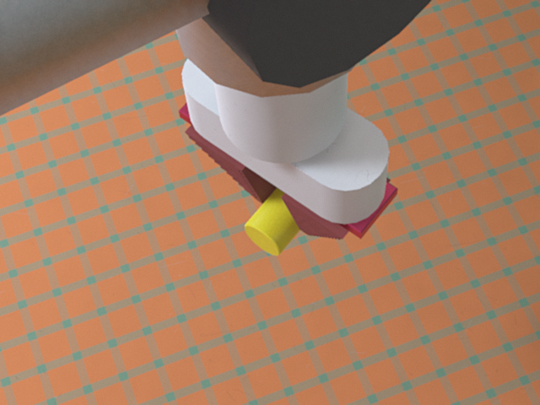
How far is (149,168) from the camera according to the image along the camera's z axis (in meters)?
0.68

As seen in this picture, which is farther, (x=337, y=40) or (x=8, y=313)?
(x=8, y=313)

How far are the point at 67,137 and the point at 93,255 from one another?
0.09 metres

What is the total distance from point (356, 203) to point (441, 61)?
1.125ft

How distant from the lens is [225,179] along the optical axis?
0.67 m

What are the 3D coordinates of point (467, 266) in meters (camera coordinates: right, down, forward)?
(0.117, 0.038, 0.643)

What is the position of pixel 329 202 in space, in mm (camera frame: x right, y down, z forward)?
(22, 0, 391)

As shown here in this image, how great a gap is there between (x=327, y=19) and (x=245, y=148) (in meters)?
0.12

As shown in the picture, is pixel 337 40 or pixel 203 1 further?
pixel 337 40

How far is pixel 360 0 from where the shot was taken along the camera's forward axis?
0.884 ft

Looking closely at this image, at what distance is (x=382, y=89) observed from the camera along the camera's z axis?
0.70 meters

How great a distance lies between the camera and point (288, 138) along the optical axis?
0.37 meters

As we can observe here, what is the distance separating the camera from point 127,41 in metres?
0.24

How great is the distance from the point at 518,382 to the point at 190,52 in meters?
0.36

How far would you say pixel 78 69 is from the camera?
0.779 ft

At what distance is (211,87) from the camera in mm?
401

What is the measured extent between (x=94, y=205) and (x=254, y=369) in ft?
0.47

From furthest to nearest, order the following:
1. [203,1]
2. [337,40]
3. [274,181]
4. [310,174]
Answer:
[274,181]
[310,174]
[337,40]
[203,1]

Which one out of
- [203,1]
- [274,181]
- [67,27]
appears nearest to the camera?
[67,27]

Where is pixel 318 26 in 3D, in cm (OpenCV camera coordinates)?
(1.2, -4.3, 26.5)

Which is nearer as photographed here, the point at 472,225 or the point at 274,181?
the point at 274,181

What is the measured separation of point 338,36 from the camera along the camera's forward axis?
0.906 ft

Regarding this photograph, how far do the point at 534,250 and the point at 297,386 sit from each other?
16.6 cm
